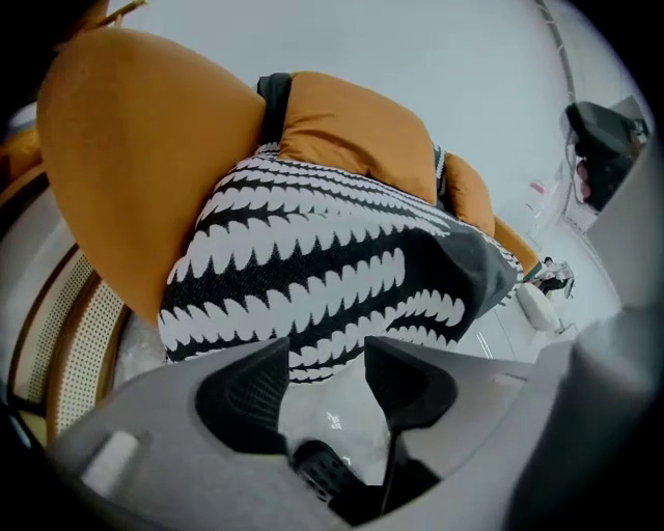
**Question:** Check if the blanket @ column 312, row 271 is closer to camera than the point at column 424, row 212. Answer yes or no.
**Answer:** Yes

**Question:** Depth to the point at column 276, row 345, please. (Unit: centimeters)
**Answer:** 7.8 cm

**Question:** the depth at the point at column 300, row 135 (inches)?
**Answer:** 11.5 in

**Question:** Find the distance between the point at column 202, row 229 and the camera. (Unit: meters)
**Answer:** 0.109 m

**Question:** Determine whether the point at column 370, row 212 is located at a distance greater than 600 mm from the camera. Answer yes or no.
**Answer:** No

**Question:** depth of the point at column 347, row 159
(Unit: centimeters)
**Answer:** 33.7 cm

